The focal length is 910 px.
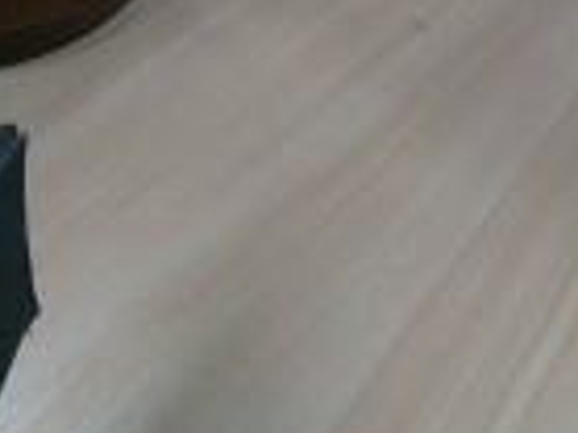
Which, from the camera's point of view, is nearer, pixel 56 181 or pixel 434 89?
pixel 56 181

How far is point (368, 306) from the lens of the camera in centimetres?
18.1

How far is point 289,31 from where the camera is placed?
22.3cm

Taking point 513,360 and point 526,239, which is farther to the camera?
point 526,239

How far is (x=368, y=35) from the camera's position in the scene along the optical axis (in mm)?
230

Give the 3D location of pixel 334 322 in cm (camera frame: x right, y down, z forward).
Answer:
(0.8, 2.0, 17.6)

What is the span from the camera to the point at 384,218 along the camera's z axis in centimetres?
19.5

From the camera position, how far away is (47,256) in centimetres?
16.8

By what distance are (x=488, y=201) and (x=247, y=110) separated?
0.189 ft

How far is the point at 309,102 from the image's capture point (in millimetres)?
210

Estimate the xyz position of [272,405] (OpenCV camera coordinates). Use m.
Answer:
(-0.003, 0.033, 0.163)

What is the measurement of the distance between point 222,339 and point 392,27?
10.6cm

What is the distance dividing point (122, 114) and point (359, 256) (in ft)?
0.193

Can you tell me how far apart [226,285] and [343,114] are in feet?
0.187

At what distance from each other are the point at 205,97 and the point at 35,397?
79 mm

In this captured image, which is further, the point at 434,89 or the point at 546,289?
the point at 434,89

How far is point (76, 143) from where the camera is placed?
0.185 m

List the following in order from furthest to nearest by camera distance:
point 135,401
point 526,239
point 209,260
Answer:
point 526,239
point 209,260
point 135,401

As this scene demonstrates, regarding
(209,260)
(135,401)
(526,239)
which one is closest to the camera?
(135,401)

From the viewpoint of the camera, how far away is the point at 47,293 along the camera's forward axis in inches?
6.44

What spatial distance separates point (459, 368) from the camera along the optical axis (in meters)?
0.178

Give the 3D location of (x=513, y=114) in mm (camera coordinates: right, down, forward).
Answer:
(55, -26, 226)

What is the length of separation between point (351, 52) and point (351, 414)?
0.096 metres
